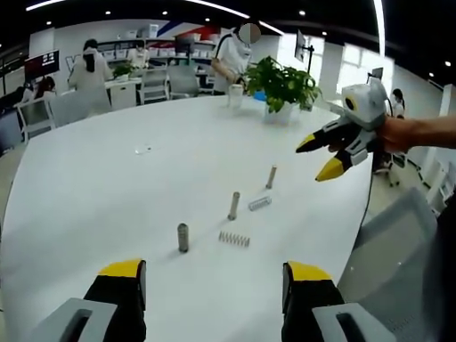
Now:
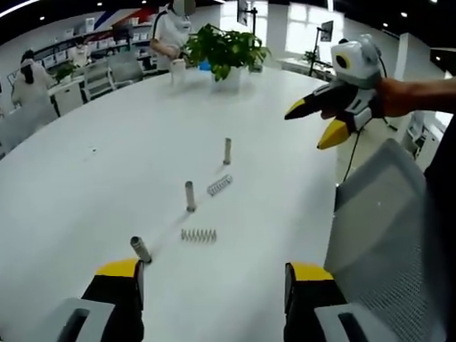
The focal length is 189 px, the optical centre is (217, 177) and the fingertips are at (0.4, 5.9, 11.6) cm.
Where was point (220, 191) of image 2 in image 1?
[259, 209]
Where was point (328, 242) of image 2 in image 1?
[343, 269]
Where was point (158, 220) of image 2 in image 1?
[201, 219]
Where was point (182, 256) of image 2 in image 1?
[218, 253]
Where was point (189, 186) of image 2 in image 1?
[236, 196]
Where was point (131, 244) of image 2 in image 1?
[177, 229]
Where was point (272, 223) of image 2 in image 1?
[299, 244]
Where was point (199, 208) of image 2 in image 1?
[238, 219]
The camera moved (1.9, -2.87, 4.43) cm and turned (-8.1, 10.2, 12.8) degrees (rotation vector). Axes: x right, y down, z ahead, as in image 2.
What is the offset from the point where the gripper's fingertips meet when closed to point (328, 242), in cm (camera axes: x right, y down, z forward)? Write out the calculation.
In image 1: (343, 269)
Lens distortion: too large to triangulate
Depth by eye ≈ 25.6 cm
Right of the camera ≈ 18.0 cm
Down from the camera ≈ 10.6 cm
Offset = (right, down, depth) - fingertips = (18.0, 10.6, 25.6) - (0.4, 5.9, 11.6) = (17.6, 4.7, 14.0) cm
Between the fingers? no
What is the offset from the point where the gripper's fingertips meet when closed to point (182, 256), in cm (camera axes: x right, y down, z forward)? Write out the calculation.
In image 1: (218, 253)
Lens distortion: small
With the camera's turn undone = (218, 253) rotated by (8.1, -10.2, -12.8) degrees = (198, 226)
Disparity in y = 226 - 256 = -30 px
Pixels from centre = 226 - 177 = 49 px
Depth = (focal length * move down - pixels from centre * move ahead) / disparity = (189 * (-2.87) - 49 * 4.43) / (-30) = (-542.43 - 217.07) / (-30) = -759.5 / (-30) = 25.3 cm
Right of the camera ≈ -5.1 cm
Down from the camera ≈ 11.3 cm
Offset = (right, down, depth) - fingertips = (-5.1, 11.3, 25.3) - (0.4, 5.9, 11.6) = (-5.5, 5.4, 13.7) cm
Between the fingers? no
